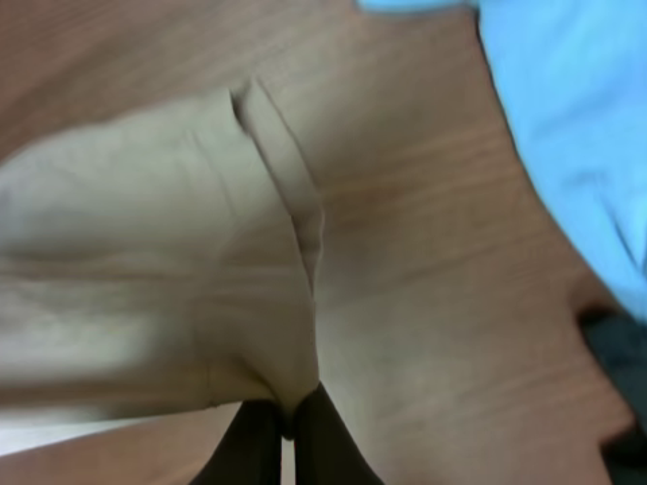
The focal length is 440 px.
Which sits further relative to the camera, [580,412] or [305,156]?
[580,412]

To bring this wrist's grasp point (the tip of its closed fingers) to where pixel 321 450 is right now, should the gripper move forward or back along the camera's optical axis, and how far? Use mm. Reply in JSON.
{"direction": "back", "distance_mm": 32}

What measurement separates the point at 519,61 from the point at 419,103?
5.5 centimetres

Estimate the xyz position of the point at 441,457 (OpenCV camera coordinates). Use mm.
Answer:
(82, 152, 315)

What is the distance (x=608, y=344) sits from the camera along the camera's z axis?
27.2cm

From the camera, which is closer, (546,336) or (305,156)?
(305,156)

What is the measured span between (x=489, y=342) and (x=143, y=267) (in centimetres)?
22.4

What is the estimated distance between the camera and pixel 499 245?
0.274 metres

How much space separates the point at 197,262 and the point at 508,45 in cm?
21.1

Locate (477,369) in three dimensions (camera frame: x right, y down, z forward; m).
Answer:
(0.101, 0.084, 0.296)

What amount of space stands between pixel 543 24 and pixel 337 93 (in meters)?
0.112

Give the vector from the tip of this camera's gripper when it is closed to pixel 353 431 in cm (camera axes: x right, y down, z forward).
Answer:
(2.9, 9.8, 21.3)

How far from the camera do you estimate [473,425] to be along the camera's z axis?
1.010 feet

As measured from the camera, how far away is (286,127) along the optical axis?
0.828ft

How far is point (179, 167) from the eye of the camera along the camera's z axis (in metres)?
0.255

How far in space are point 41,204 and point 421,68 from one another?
0.237m

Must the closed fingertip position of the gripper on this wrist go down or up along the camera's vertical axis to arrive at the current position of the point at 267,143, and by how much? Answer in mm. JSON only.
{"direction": "up", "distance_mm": 92}

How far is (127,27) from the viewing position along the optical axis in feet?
0.773

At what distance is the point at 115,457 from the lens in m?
0.311

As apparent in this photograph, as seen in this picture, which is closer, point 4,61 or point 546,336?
point 4,61

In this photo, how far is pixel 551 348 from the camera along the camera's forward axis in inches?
11.54

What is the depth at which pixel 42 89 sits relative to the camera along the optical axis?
9.56 inches

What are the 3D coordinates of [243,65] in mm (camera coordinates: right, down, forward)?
(-45, -100, 243)

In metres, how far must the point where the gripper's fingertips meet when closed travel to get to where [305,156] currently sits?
0.183

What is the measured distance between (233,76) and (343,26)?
6.6 centimetres
